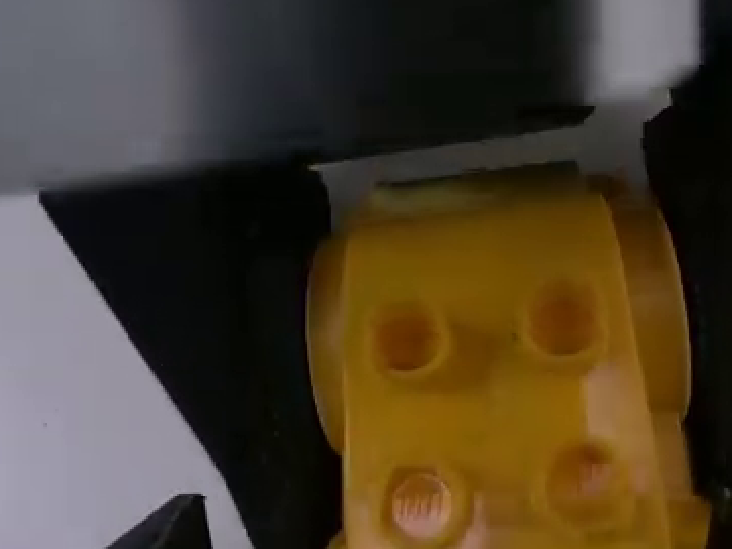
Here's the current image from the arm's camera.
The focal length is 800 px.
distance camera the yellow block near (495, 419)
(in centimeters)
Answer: 8.7 cm.
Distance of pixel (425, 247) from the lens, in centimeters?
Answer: 9.2 cm.
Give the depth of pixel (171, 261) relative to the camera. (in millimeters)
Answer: 95 mm.
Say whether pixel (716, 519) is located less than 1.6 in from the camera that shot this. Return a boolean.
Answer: False
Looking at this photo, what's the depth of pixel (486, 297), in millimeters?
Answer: 90 mm.
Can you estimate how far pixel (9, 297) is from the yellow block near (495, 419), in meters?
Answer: 0.122 m.
